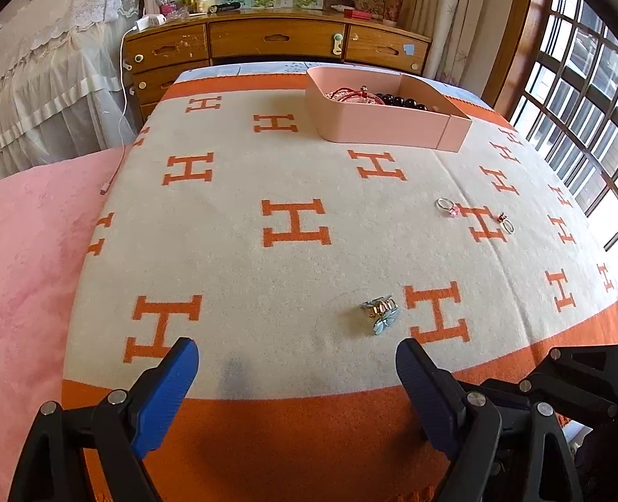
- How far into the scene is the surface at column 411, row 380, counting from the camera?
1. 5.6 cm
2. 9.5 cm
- 2
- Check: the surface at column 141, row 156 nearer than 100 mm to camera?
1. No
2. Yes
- 1
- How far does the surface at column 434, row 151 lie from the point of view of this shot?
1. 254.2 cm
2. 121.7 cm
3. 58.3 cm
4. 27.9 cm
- 4
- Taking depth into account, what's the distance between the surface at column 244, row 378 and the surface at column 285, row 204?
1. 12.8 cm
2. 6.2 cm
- 1
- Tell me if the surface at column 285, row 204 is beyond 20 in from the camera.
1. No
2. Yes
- 1
